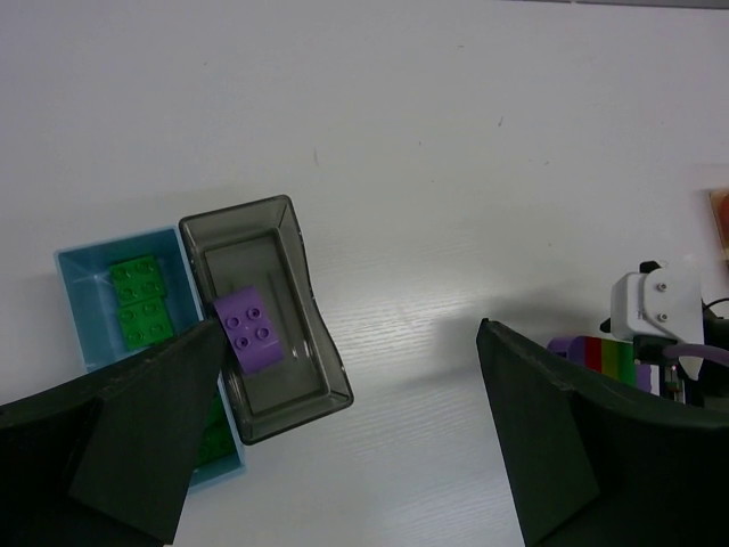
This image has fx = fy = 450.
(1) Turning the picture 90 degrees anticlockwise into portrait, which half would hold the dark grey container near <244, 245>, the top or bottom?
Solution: bottom
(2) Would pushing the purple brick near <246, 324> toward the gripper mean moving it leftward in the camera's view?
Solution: no
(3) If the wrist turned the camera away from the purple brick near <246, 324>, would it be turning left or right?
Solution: right
